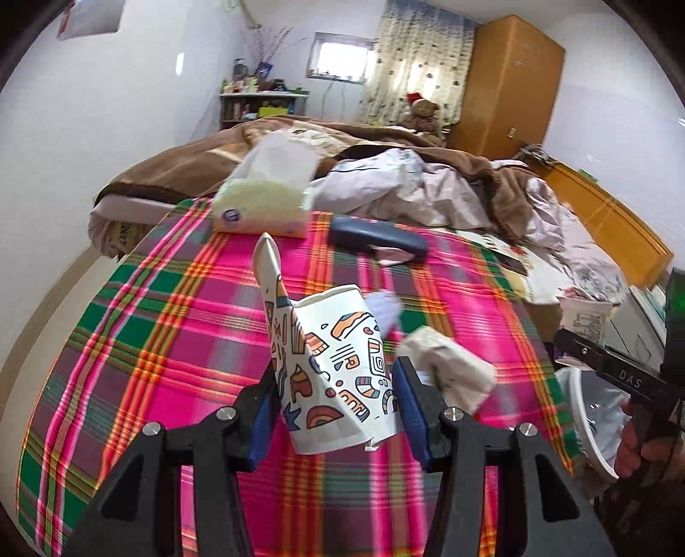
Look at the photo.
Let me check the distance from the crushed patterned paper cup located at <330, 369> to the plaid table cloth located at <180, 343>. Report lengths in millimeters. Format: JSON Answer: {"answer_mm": 176}
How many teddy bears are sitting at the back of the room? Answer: One teddy bear.
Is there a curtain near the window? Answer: Yes, there is.
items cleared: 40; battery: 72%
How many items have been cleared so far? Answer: 40 items.
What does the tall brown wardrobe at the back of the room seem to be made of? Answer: Wood
